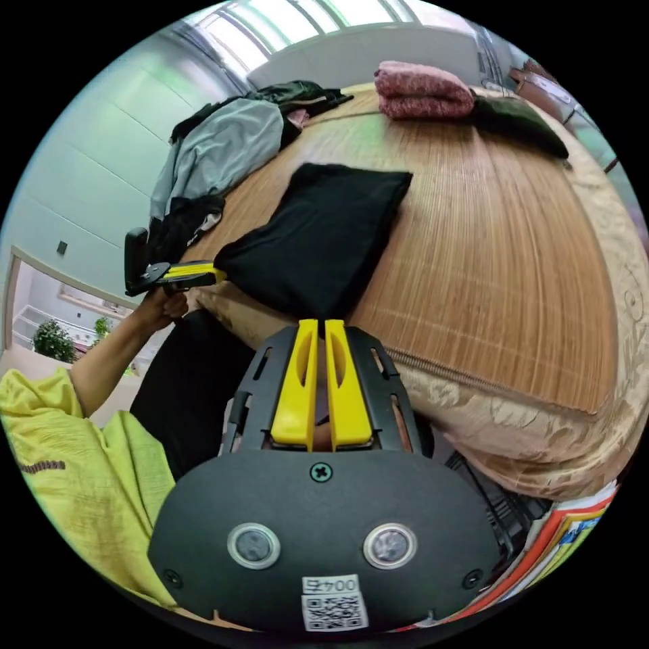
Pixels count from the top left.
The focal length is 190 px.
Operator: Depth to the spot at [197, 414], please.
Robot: 31.2 centimetres
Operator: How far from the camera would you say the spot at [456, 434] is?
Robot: 16.5 centimetres
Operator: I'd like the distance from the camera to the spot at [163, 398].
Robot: 27.7 centimetres
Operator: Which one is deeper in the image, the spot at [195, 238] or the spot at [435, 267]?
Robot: The spot at [195, 238]
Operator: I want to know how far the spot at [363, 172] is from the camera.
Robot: 22.7 centimetres
